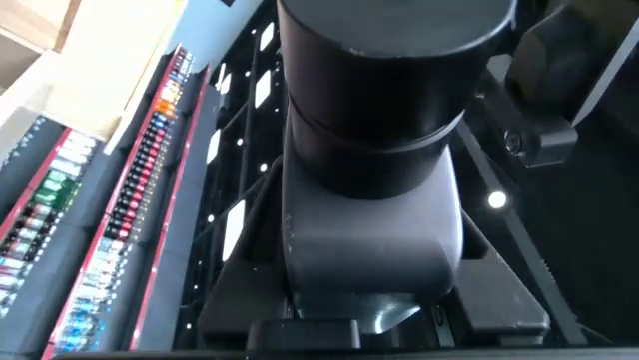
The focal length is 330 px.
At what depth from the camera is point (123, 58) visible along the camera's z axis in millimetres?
946

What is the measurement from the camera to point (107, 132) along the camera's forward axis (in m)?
0.884

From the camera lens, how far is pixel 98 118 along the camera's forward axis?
857 mm

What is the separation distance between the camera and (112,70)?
0.904m

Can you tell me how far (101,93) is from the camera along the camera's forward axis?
2.723 feet

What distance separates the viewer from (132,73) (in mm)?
951

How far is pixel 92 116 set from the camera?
0.859m

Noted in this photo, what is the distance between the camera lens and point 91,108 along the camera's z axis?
841 millimetres
